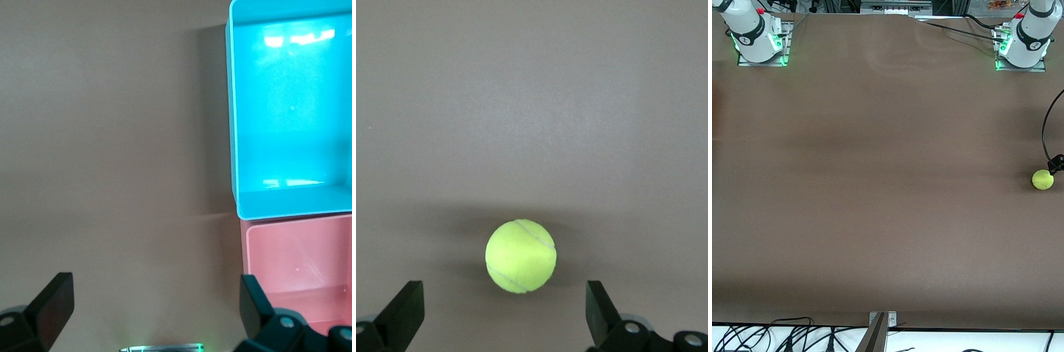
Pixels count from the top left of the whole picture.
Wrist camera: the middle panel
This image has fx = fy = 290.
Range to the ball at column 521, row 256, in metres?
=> roughly 0.249 m
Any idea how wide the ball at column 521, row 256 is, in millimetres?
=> roughly 65 mm
